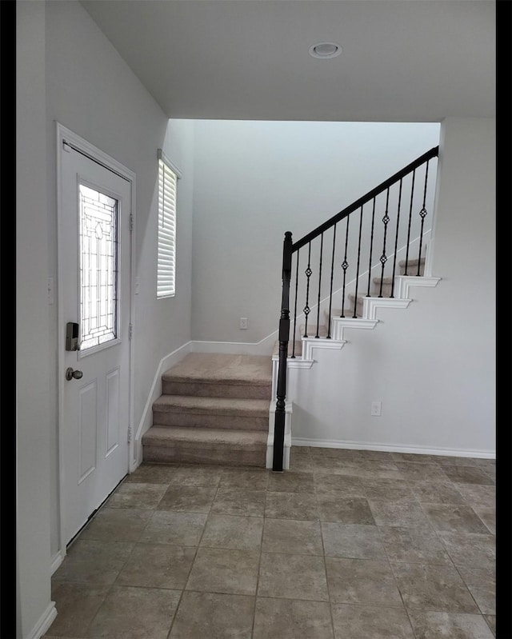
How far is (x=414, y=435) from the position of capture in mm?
3887

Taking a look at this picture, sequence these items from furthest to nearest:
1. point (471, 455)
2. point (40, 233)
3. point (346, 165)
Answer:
point (346, 165) > point (471, 455) > point (40, 233)

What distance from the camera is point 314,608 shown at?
78.6 inches

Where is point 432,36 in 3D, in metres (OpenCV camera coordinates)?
(0.94, -1.51, 2.38)

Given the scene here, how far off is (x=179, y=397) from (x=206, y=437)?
0.53 metres

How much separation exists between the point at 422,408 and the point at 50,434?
9.79ft

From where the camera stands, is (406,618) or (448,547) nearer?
(406,618)

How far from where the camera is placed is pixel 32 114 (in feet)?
5.27

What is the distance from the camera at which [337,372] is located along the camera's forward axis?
387cm

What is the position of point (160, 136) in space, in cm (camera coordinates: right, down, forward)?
(-78, -150, 366)

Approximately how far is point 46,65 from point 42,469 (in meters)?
1.71

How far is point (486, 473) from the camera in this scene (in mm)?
3521

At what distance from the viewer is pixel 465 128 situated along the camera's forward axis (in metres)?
3.63

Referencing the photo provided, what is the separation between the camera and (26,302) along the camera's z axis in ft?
5.24

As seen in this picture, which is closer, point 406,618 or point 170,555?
point 406,618

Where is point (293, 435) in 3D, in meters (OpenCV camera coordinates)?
(0.33, 1.03, 3.97)

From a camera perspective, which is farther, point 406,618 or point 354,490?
point 354,490

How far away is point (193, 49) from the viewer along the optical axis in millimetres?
2613

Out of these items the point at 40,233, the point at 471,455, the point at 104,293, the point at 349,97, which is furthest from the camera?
the point at 471,455

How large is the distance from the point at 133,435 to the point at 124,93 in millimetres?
2337

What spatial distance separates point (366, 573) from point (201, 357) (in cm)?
300

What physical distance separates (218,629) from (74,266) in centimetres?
181

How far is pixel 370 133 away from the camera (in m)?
4.93
